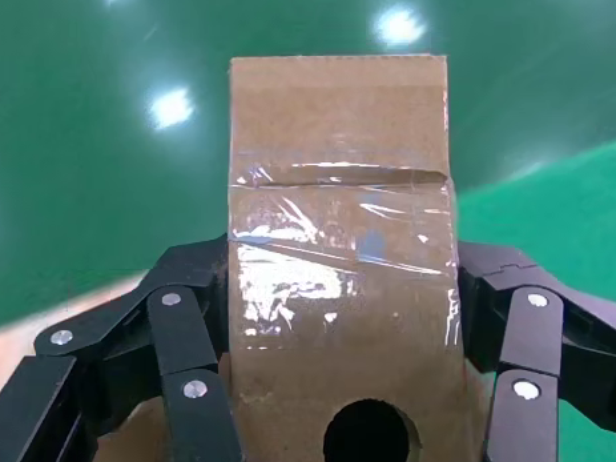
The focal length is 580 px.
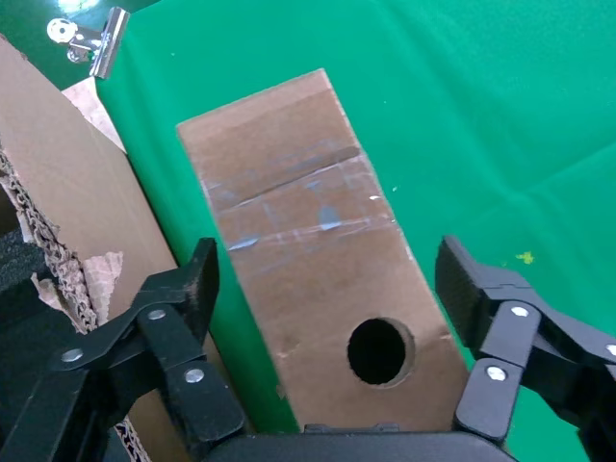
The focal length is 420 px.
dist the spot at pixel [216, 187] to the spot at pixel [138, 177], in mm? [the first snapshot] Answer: 97mm
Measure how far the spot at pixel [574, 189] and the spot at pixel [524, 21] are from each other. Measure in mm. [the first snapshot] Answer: 246mm
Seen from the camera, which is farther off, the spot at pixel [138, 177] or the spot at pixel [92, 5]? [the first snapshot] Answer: The spot at pixel [92, 5]
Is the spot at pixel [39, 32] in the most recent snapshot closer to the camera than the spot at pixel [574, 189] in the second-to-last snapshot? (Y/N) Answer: Y
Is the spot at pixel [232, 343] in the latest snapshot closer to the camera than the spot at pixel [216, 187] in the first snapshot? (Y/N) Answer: Y
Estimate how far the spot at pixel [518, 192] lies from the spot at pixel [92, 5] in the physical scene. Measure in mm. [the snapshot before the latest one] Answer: 626mm
